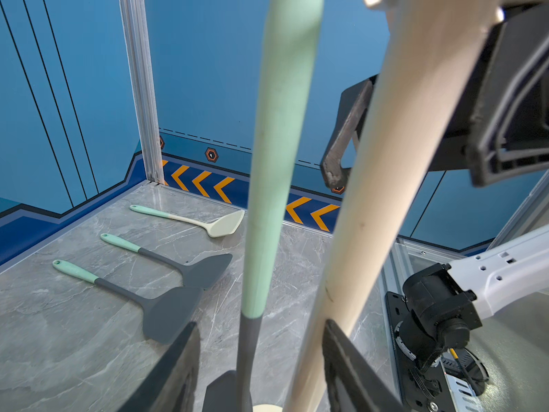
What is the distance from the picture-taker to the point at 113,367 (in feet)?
1.058

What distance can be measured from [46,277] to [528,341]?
93.0 cm

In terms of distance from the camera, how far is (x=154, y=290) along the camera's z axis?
0.431 meters

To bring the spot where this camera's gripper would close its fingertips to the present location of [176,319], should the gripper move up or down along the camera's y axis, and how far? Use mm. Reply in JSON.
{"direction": "down", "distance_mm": 119}

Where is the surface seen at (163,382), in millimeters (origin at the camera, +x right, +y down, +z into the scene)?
(-30, 44, 60)

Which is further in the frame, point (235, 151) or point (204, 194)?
point (204, 194)

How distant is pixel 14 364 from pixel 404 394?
1.832 ft

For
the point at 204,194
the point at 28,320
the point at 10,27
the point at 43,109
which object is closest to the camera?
the point at 28,320

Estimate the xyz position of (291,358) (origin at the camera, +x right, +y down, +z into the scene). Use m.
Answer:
(0.026, 0.228, 0.375)

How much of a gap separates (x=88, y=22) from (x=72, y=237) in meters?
0.457

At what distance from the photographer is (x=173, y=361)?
6.9 centimetres

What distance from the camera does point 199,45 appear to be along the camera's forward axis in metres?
0.580

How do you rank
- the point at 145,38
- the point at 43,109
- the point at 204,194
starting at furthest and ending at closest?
the point at 204,194 > the point at 145,38 > the point at 43,109

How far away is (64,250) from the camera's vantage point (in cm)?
46.8

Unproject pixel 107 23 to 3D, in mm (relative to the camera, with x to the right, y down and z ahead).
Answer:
(-407, -418, 533)

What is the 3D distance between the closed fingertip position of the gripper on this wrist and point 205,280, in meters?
0.383

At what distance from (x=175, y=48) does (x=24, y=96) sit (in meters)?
0.345

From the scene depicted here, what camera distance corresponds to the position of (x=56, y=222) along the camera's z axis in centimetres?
52.7

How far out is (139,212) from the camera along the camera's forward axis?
23.76 inches

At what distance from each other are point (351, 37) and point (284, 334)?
0.577 meters

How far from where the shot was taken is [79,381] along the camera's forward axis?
30.2cm

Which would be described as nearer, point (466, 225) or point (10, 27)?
point (10, 27)

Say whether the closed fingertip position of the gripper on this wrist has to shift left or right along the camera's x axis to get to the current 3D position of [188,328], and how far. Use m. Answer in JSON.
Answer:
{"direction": "left", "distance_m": 0.028}

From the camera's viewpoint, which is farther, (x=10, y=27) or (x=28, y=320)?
(x=10, y=27)

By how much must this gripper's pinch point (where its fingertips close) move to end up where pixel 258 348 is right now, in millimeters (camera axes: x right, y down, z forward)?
(-22, 169, 282)

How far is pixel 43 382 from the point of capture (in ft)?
0.965

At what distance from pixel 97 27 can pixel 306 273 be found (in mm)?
722
